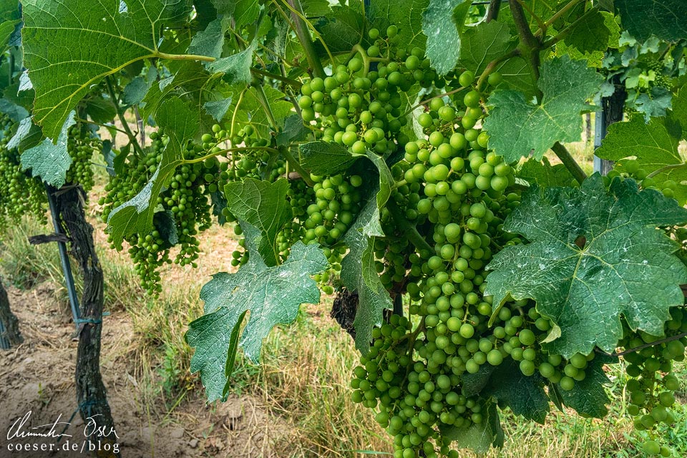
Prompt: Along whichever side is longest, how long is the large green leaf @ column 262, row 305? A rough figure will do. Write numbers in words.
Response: Seven inches.

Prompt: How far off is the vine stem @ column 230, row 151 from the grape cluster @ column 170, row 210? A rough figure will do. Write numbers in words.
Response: Nine inches.

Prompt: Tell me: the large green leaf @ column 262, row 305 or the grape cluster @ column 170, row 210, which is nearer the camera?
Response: The large green leaf.

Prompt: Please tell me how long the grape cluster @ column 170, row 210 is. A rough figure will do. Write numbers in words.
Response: Nine inches.

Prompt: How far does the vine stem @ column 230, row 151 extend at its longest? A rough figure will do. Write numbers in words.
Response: Four inches.

